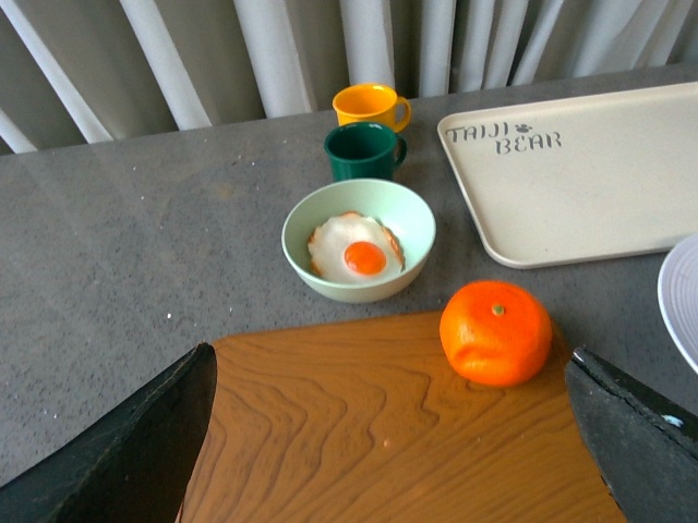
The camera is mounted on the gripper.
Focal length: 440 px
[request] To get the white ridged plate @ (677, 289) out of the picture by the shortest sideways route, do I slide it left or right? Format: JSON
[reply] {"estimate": "right"}
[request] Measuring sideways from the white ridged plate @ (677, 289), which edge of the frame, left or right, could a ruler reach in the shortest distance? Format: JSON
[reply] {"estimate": "right"}
